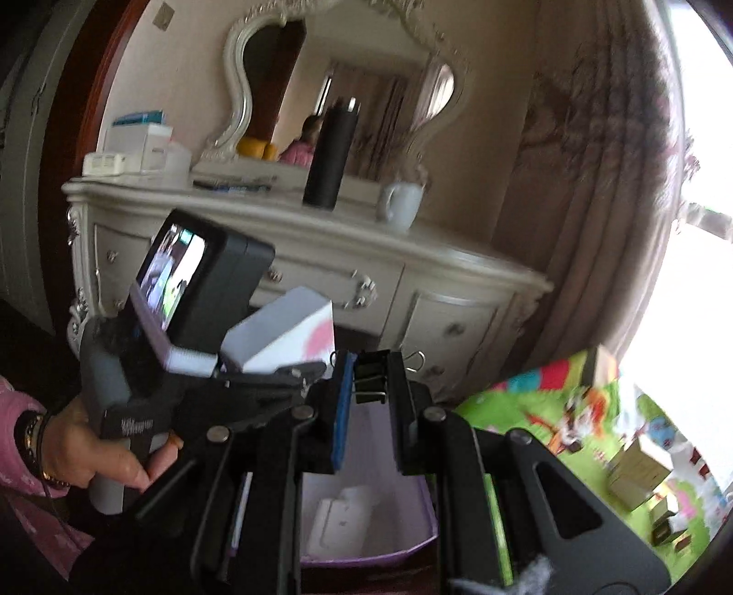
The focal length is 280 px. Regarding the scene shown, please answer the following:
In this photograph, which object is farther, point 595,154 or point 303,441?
point 595,154

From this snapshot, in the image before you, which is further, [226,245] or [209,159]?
[209,159]

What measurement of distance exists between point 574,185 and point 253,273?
760mm

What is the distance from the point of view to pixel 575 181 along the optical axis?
539 mm

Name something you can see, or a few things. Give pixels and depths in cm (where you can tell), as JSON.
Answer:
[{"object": "black binder clip", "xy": [370, 377], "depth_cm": 12.1}, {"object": "black bottle", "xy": [332, 155], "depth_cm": 46.9}, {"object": "mirror", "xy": [381, 105]}, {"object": "bin", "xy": [367, 504], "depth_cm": 26.6}, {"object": "white mug", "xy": [403, 203], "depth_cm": 52.4}]

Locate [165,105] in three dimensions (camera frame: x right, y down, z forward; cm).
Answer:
(-74.2, -65.5, 65.5)

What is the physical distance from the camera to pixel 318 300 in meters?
0.21

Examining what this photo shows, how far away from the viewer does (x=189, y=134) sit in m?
0.73

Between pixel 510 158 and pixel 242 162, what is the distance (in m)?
0.90

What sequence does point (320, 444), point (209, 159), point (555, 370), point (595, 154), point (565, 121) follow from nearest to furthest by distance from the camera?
point (320, 444)
point (555, 370)
point (595, 154)
point (565, 121)
point (209, 159)

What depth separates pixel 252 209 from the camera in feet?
1.38

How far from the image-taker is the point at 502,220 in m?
0.89

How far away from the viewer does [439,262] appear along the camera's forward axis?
0.48 meters

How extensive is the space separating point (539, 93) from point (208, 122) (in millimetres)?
1168

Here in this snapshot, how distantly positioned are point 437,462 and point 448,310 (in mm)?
491

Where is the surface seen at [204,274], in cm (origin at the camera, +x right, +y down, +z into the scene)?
(-6.4, -0.4, 9.5)

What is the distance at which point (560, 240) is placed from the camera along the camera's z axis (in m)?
0.56

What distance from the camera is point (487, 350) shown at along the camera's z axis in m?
0.61
